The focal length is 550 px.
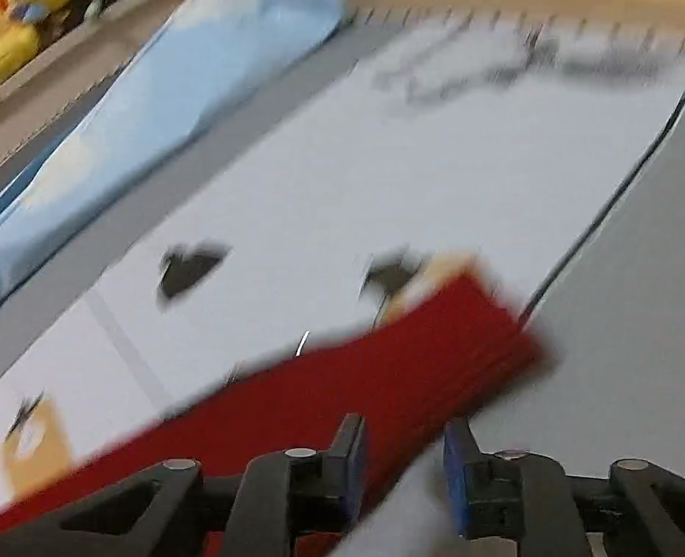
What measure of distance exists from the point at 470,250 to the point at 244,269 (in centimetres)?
13.6

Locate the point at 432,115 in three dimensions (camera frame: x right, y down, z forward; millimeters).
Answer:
(60, -113, 367)

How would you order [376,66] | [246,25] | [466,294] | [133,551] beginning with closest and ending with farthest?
1. [133,551]
2. [466,294]
3. [376,66]
4. [246,25]

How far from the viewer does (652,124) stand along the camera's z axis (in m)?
0.271

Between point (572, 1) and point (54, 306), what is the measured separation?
1.621ft

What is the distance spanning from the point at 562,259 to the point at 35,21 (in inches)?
48.77

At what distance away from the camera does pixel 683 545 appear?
5.6 cm

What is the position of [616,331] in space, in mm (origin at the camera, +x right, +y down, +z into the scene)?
(106, 20, 195)

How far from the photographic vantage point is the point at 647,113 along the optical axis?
0.913 ft

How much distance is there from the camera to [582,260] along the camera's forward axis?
0.742 feet

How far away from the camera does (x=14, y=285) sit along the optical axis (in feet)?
1.605

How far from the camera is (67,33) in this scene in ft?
3.407

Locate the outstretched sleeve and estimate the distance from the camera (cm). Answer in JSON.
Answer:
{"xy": [412, 366], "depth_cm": 19.8}

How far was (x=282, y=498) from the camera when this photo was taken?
81 mm

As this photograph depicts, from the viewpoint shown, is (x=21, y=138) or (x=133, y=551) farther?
(x=21, y=138)

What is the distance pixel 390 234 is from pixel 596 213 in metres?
0.108

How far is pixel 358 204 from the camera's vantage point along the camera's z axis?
325mm
